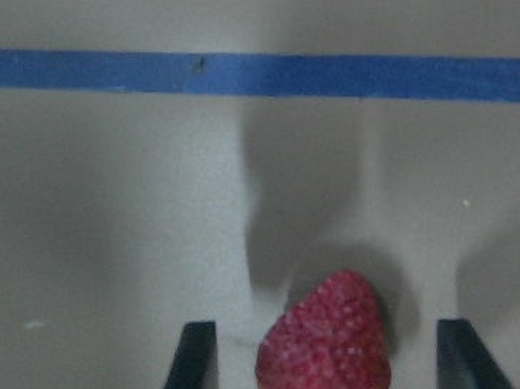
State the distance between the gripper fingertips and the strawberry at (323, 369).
2.4 centimetres.

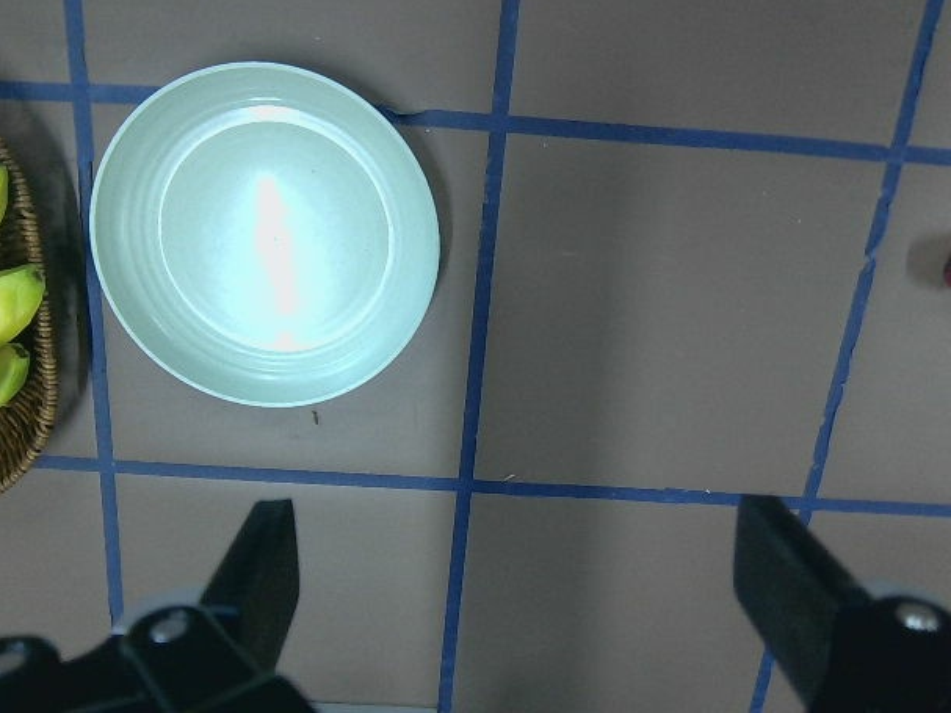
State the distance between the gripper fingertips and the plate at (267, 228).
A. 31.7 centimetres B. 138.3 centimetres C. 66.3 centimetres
A

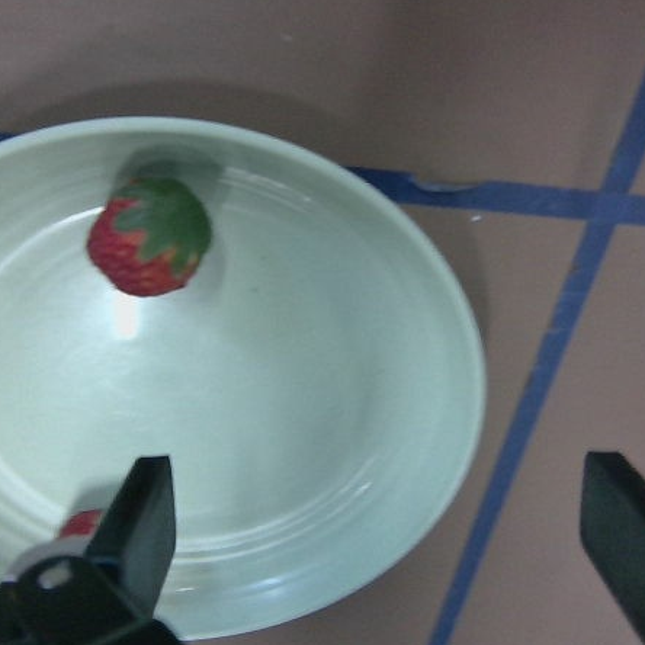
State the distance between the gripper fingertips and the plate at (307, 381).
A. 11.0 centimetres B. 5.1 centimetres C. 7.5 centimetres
C

